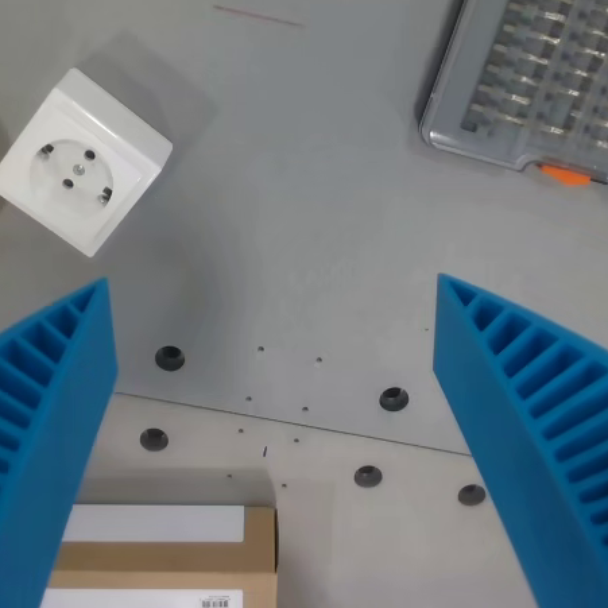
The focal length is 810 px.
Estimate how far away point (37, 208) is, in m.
0.398
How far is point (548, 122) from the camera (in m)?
0.412
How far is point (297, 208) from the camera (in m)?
0.450
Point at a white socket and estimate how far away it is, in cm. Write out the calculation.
Pixel: (85, 157)
Opposite edges: (39, 222), (123, 107)
Size in the image = √((123 − 39)² + (222 − 107)²) = 142 px
Physical size ≈ 7.2 cm
Depth = focal length × physical size ÷ size in the image = 810 × 7.2 ÷ 142 = 41.1 cm
